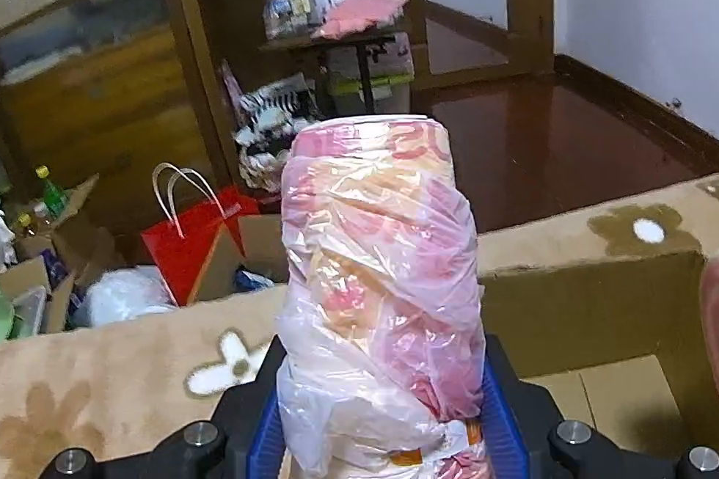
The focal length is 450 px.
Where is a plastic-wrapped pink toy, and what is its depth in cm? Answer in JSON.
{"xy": [378, 322], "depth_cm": 10.0}
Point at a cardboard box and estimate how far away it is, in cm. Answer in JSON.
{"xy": [264, 256], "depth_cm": 84.5}
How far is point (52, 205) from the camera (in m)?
0.897
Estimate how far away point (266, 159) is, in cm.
115.7
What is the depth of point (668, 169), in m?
1.366
